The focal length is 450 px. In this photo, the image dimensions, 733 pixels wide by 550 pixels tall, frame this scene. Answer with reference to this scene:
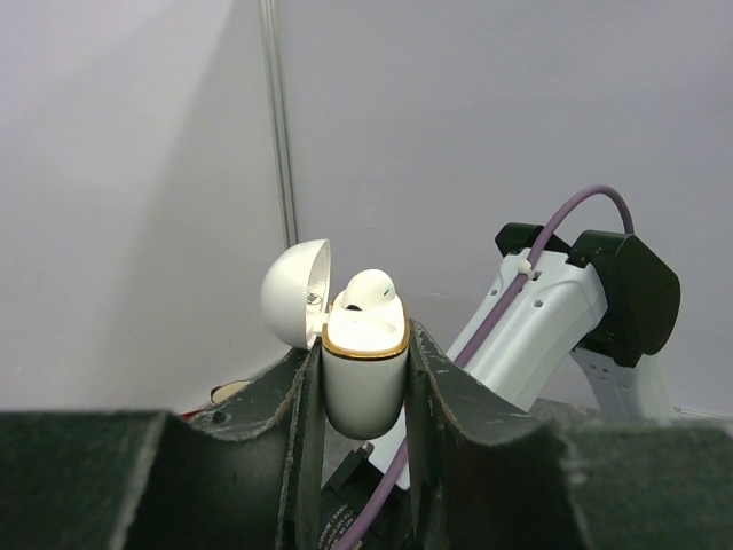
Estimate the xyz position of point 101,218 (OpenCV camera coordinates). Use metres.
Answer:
(-0.435, -0.094, 0.711)

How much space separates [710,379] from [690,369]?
3.1cm

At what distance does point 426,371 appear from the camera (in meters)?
0.101

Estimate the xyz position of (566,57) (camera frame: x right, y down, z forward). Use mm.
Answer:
(311, -352, 714)

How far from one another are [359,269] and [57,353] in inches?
22.92

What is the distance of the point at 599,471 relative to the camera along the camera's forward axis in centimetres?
3.1

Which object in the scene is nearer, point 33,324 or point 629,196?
point 33,324

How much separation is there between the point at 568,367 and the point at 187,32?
92.9 cm

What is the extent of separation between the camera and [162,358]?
0.826 meters

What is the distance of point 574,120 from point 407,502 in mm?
698

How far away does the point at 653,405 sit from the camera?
15.28 inches

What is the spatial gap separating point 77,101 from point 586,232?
2.393 ft

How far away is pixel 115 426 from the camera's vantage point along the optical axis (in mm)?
34

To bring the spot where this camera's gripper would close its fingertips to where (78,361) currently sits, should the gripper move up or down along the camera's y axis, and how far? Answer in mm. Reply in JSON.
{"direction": "down", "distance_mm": 114}

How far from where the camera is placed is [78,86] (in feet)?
2.175

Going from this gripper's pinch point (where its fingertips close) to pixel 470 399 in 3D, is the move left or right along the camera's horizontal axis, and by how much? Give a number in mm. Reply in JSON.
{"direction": "right", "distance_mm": 20}

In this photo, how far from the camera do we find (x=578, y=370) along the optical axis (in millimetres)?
816

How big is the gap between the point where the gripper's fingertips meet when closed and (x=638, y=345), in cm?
25.5

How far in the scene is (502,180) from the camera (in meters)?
0.814

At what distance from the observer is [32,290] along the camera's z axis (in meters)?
0.637

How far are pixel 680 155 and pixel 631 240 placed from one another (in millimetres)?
521

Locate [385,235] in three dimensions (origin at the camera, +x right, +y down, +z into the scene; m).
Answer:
(0.027, -0.090, 0.966)

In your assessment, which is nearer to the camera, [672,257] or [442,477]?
[442,477]

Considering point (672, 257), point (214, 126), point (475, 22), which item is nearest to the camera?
point (672, 257)

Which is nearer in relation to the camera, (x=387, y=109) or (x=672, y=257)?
(x=672, y=257)

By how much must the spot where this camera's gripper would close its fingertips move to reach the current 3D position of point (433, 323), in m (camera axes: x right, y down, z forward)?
(0.130, 0.080, 0.806)

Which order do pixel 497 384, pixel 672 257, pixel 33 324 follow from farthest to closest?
pixel 672 257 → pixel 33 324 → pixel 497 384
